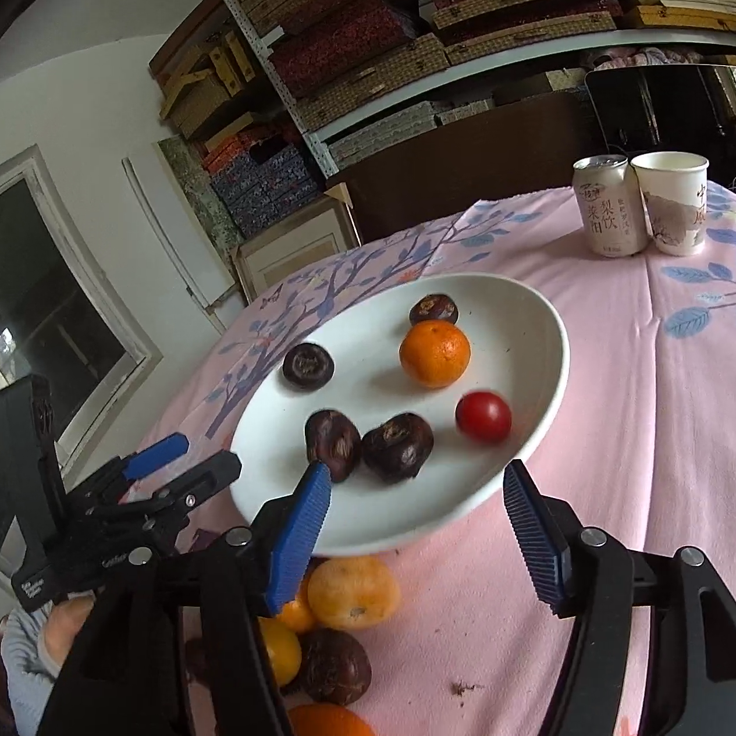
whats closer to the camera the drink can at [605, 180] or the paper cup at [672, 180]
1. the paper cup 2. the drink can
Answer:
1
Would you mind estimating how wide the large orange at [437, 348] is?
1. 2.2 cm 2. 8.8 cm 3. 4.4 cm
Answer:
3
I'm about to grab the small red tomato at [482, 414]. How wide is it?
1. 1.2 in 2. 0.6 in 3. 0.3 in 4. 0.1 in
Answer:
1
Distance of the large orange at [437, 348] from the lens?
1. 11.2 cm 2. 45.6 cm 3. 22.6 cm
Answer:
3
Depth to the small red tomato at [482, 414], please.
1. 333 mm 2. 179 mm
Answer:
2
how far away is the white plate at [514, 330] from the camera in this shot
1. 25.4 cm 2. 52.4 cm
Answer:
1
